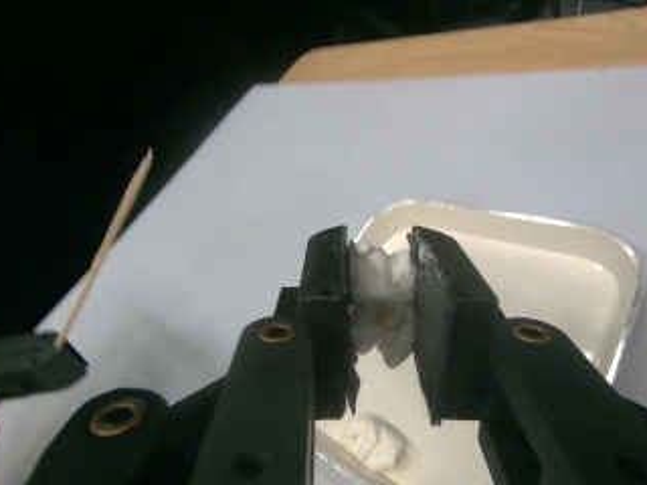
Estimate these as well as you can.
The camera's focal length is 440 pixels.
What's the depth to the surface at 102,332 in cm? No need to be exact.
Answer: 39 cm
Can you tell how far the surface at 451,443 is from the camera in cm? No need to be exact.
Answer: 19 cm
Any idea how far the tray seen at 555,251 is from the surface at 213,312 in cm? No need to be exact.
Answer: 23 cm
